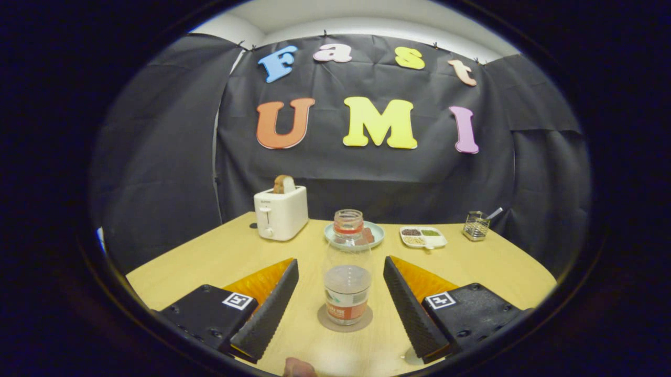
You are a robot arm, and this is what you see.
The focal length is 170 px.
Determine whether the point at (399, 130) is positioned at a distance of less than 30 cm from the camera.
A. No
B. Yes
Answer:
A.
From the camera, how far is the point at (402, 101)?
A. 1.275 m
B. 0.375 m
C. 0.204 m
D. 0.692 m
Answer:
D.
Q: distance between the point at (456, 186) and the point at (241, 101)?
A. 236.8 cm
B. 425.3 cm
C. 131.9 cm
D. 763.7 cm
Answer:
C.
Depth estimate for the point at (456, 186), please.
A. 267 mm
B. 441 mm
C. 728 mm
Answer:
C.
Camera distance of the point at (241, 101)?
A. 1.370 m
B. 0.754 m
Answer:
B.
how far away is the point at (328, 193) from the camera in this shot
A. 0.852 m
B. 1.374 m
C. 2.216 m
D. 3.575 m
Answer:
A.
